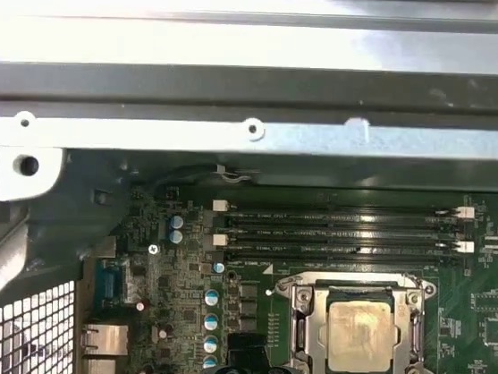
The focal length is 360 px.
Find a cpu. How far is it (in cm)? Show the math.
Pixel: (365, 336)
Edge pixels: (360, 301), (360, 372)
Size in the image = 372 - 301 = 71 px
Physical size ~ 4.4 cm
Depth = focal length * physical size / size in the image = 360 * 4.4 / 71 = 22.3 cm
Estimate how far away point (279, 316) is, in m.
0.223
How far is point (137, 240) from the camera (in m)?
0.225
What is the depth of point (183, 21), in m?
0.076
